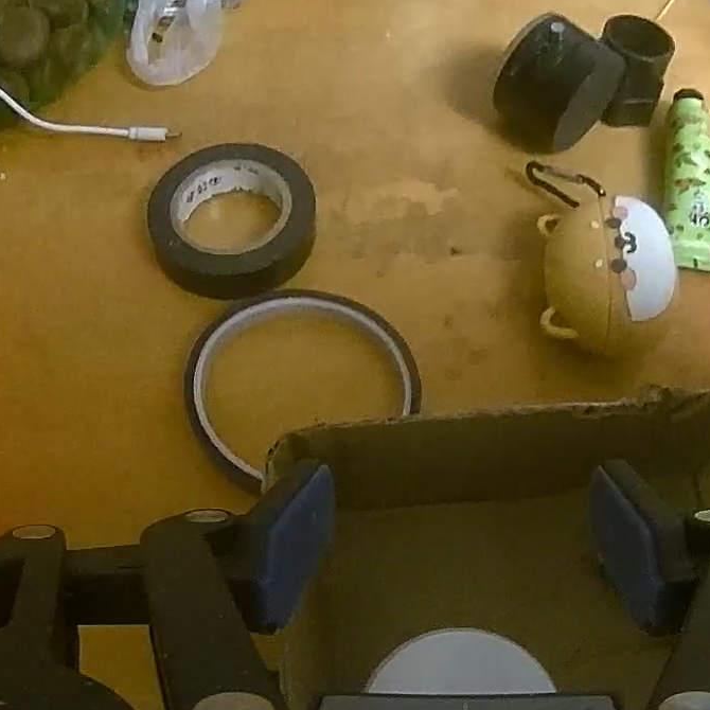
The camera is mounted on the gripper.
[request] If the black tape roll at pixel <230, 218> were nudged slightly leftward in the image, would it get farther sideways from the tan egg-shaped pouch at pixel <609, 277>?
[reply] yes
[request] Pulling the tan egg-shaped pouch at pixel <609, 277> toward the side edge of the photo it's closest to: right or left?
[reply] right
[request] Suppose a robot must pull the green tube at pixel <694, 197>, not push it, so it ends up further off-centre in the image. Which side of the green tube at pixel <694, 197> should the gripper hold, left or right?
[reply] right
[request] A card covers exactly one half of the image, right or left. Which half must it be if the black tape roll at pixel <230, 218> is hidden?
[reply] left
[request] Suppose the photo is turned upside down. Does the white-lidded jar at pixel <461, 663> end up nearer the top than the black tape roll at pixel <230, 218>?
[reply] yes
